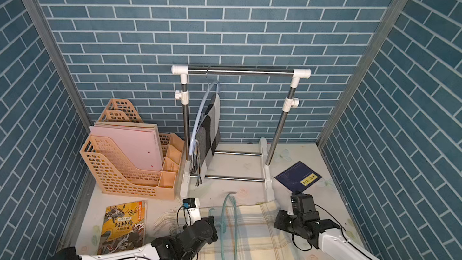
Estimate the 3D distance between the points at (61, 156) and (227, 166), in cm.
72.6
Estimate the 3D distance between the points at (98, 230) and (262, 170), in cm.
75.4
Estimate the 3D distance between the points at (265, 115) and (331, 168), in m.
0.443
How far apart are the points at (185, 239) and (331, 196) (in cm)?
77.4
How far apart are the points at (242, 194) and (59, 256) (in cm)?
75.8
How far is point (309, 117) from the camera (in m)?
1.141
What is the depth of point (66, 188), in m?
0.990
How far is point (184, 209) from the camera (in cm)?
68.6
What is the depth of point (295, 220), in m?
0.739
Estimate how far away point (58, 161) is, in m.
0.935
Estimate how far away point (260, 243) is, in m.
0.879
